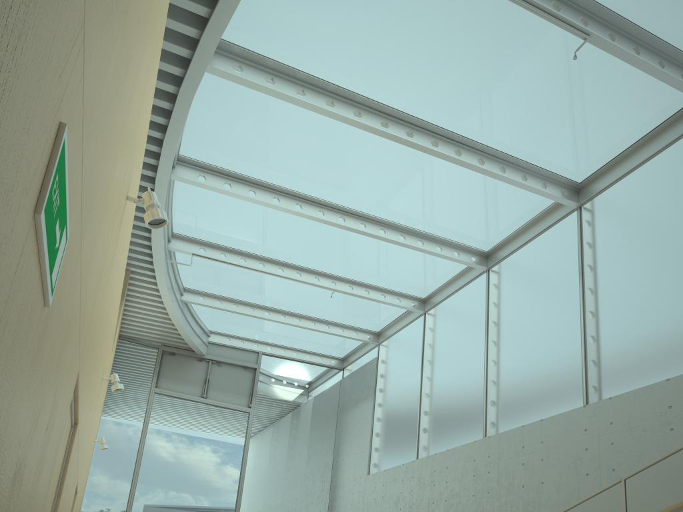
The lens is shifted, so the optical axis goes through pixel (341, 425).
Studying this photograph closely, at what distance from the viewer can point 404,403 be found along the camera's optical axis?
387 inches

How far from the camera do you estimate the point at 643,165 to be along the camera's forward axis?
5987 millimetres

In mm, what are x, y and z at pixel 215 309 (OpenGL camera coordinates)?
(-2357, 2173, -10621)

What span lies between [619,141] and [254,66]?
385 centimetres

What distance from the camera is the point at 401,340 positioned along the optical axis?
10442 mm

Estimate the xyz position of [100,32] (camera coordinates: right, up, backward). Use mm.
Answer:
(-406, 663, -955)

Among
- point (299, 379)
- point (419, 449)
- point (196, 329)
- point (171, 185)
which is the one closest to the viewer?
point (171, 185)

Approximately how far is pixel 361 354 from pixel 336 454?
7.19 ft

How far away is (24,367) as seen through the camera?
925mm

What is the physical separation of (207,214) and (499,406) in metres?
4.66

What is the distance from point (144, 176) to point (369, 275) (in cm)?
385

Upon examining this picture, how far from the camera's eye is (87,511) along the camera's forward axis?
10.0 metres

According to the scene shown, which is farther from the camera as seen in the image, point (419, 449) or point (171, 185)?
point (419, 449)

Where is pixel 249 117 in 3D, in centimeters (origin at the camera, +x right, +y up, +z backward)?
(-96, 321, -590)

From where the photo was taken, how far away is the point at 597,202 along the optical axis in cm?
650

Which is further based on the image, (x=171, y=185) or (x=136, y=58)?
(x=171, y=185)

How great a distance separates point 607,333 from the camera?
235 inches

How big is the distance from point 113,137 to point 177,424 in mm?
9837

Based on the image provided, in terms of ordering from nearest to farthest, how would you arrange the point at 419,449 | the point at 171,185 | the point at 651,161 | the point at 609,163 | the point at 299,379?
1. the point at 651,161
2. the point at 609,163
3. the point at 171,185
4. the point at 419,449
5. the point at 299,379

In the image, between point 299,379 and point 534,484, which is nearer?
point 534,484

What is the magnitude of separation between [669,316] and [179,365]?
28.6ft

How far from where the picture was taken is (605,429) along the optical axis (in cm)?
571

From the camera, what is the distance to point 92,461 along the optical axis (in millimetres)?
10232
